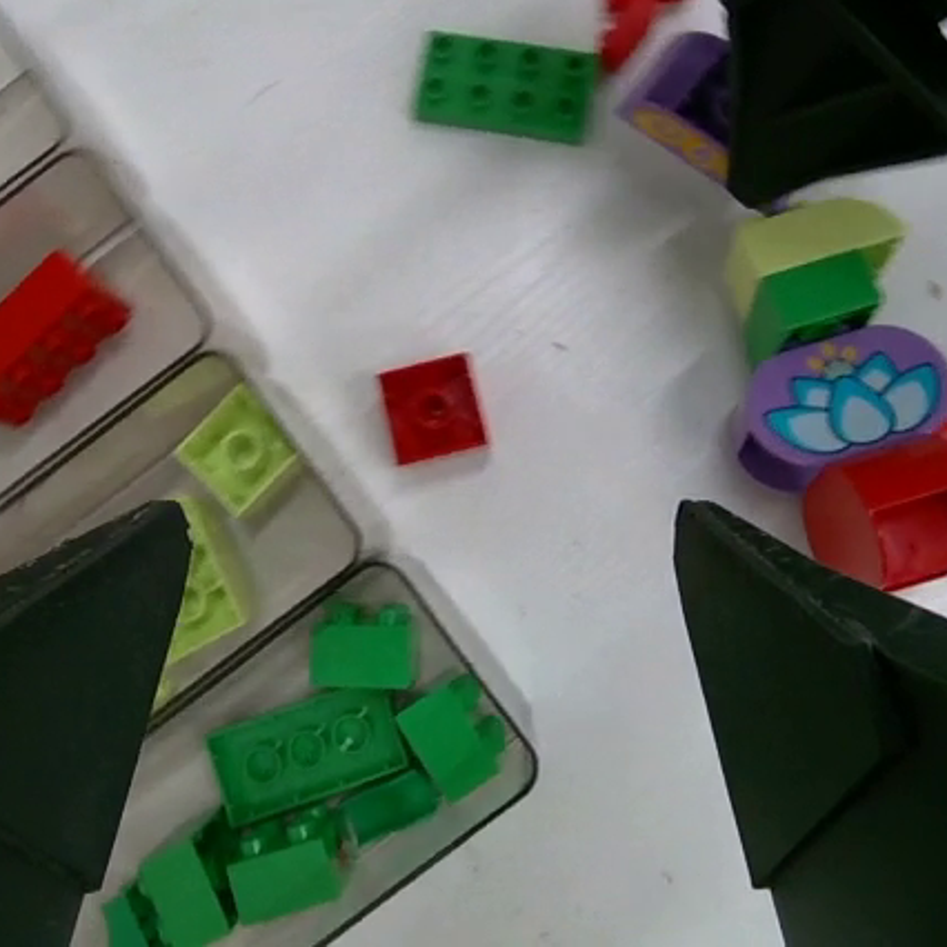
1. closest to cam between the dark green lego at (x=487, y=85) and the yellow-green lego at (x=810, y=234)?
The yellow-green lego.
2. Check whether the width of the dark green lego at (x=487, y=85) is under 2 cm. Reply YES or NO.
NO.
